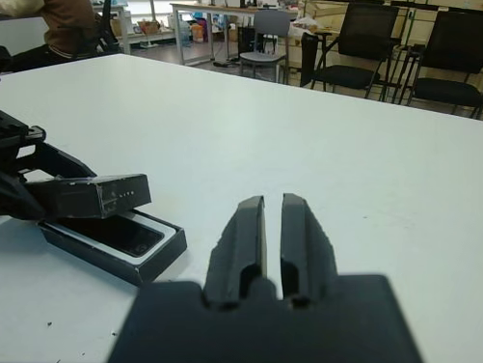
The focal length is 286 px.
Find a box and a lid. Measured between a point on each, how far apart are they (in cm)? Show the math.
Box: pixel (147, 260), depth ~ 19.9 cm
Lid: pixel (90, 196), depth ~ 20.6 cm
Gap across the image ~ 6.3 cm
Depth gap = 20.6 - 19.9 = 0.7 cm
Total distance = sqrt(gap across the image**2 + depth gap**2) = sqrt(6.3**2 + 0.7**2) = 6.3 cm
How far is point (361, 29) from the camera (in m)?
2.338
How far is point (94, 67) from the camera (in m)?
0.793
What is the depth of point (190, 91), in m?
0.641
